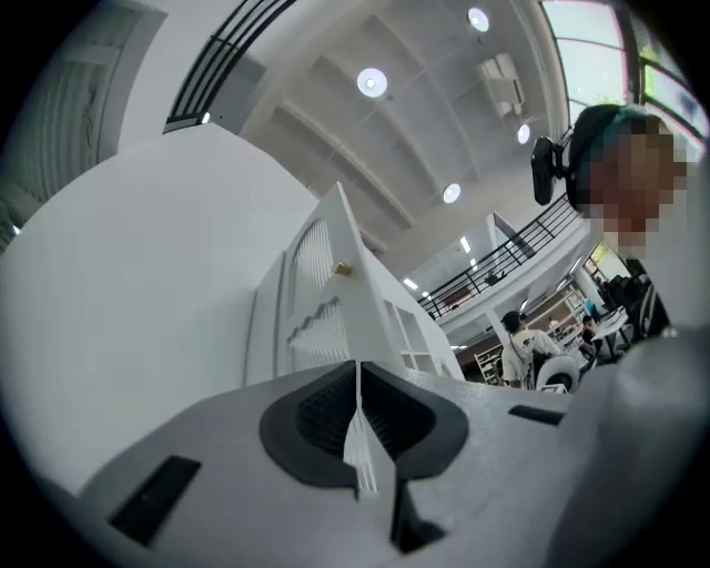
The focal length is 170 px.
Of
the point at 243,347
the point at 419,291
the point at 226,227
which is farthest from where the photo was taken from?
the point at 419,291

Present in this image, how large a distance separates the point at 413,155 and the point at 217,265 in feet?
16.391

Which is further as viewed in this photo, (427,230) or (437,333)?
(427,230)

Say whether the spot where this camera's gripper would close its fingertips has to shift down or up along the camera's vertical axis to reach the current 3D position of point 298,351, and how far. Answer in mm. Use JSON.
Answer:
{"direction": "down", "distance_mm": 68}

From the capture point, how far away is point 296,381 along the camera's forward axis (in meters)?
0.079

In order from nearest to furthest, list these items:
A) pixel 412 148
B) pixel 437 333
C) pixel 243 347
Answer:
pixel 243 347 < pixel 437 333 < pixel 412 148

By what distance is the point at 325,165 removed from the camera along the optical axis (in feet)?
12.308

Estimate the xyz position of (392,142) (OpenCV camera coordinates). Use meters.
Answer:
(0.855, -3.476, 3.445)

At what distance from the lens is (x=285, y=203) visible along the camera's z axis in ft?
4.005

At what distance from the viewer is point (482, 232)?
16.082 feet

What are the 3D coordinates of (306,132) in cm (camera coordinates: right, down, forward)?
(-118.6, -345.4, 303.9)

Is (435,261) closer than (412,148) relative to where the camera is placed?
No

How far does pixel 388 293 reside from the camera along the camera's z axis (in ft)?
5.657

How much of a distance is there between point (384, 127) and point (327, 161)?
1.628 m

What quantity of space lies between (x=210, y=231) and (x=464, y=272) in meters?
5.440

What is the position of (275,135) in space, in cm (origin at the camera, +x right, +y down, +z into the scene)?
(-192.5, -341.0, 295.1)

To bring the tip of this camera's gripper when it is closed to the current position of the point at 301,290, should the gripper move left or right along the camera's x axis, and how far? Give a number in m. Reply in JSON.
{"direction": "left", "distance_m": 0.127}

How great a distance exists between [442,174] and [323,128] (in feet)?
11.398

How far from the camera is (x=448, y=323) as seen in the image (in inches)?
160.79

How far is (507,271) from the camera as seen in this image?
12.296 ft

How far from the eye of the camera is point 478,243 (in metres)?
5.214

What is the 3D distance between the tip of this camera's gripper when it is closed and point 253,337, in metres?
0.543

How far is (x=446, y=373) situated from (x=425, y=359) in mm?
1040

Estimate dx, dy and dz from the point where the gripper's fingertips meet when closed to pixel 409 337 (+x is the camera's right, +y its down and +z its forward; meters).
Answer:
(0.347, 0.334, 0.974)

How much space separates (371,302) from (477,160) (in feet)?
20.299

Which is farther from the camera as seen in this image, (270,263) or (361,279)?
(270,263)

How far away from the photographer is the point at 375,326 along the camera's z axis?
0.160m
